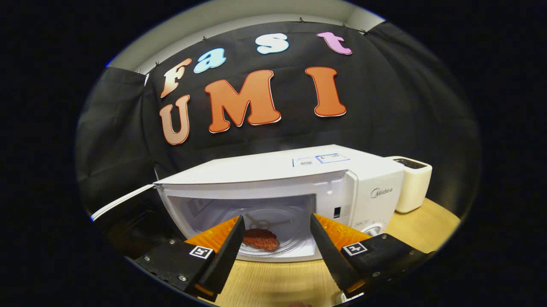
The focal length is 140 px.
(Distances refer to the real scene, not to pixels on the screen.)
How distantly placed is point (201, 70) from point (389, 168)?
3.016 feet

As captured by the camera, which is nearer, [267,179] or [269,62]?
[267,179]

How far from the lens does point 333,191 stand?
5.96 inches

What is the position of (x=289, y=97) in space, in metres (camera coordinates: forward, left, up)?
(0.540, -0.065, 0.294)

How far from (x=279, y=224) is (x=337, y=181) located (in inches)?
10.18

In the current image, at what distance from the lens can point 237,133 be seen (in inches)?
23.08

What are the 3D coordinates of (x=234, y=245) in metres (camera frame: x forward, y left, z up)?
(0.097, 0.037, -0.093)

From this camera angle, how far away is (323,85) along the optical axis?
0.517m

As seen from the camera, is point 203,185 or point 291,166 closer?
point 203,185

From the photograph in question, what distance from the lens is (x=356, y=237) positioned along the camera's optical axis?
8.0 cm

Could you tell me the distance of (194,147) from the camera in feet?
2.036

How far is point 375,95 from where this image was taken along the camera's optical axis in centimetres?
49.1

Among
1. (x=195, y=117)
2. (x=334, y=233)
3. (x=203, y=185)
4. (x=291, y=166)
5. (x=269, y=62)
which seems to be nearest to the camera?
(x=334, y=233)

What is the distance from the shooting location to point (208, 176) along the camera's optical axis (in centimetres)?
21.3

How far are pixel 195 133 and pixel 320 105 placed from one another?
0.624 meters

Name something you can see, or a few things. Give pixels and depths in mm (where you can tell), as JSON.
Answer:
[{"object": "glass plate", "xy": [295, 245]}, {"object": "oven", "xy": [299, 183], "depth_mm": 159}, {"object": "brown patty", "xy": [261, 239], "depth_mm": 265}]

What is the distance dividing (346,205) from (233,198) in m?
0.148

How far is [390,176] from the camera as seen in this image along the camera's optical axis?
0.114 m
